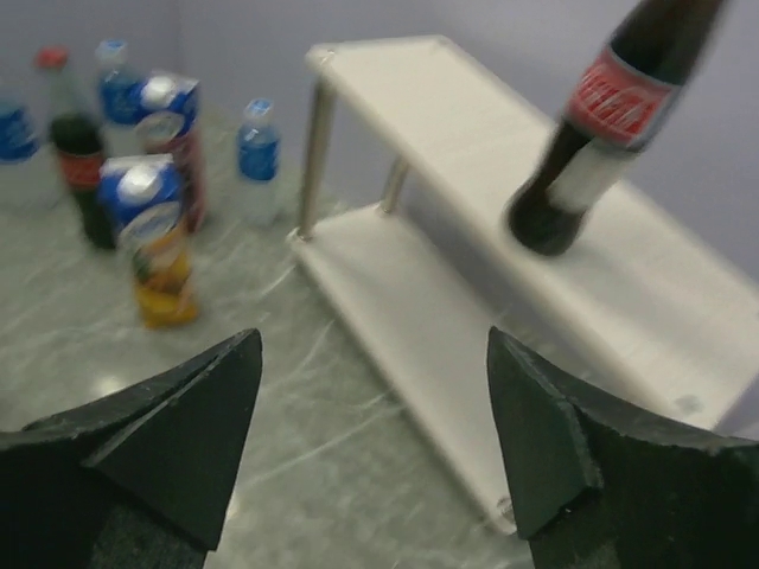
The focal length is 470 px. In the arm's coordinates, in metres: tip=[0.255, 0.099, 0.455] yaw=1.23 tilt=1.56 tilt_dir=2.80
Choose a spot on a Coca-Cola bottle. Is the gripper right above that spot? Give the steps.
Coca-Cola bottle: pixel (623, 100)
Going straight down, the gripper lands at: (297, 561)
Offset right in the picture ~ 0.137 m
Offset up in the picture ~ 0.167 m
Picture right, in the arm's axes = (cos(yaw), sin(yaw)) = (cos(1.23), sin(1.23)) = (0.334, 0.942)
Picture up, in the arm's axes = (-sin(yaw), cos(yaw)) = (-0.942, 0.334)
Move = offset right * picture right + offset up * picture up = 0.137 * (0.334, 0.942) + 0.167 * (-0.942, 0.334) = (-0.112, 0.185) m
Goal = tip + move = (0.255, 0.099) + (-0.112, 0.185) = (0.143, 0.284) m
Length of the move = sqrt((-0.112)**2 + 0.185**2) = 0.216 m
Lined up (within 0.02 m)? 0.216 >= 0.02, so no
